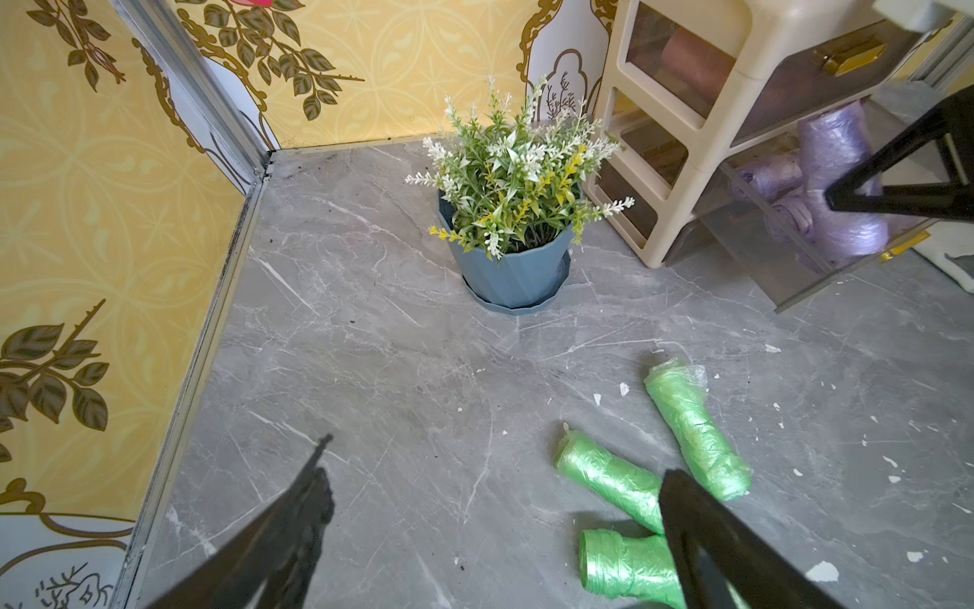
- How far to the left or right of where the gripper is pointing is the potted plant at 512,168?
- 0.016 m to the right.
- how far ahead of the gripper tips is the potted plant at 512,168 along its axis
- Something like 0.197 m.
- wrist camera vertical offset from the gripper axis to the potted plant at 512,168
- Move 0.053 m up.
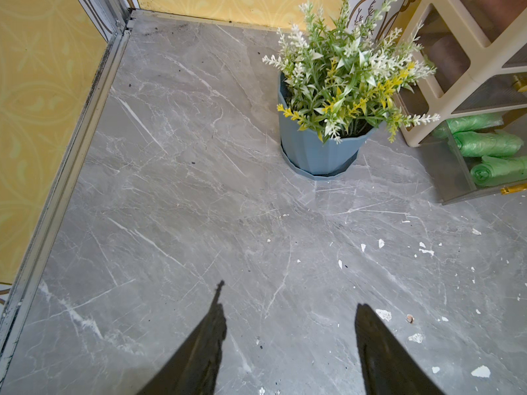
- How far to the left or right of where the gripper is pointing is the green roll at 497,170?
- 0.330 m to the right.
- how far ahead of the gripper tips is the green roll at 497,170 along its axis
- Something like 0.260 m.
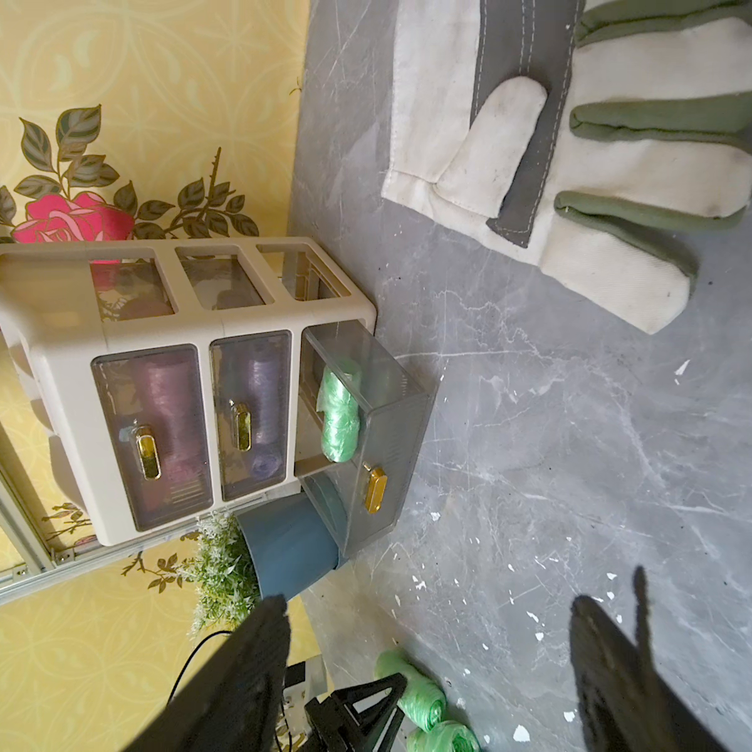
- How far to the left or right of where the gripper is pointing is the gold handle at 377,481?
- 0.037 m to the left.
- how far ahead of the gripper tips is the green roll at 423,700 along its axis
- Something like 0.190 m.
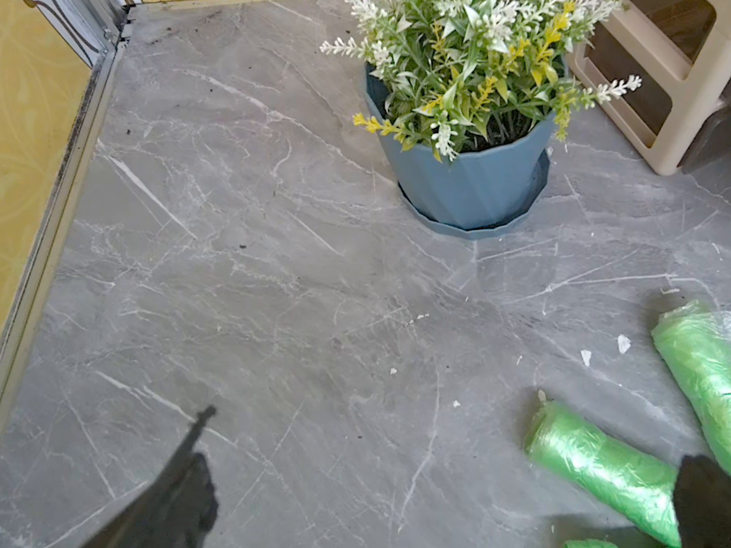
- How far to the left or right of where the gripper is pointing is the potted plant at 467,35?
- 0.016 m to the right.
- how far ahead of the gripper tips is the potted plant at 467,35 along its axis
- Something like 0.201 m.
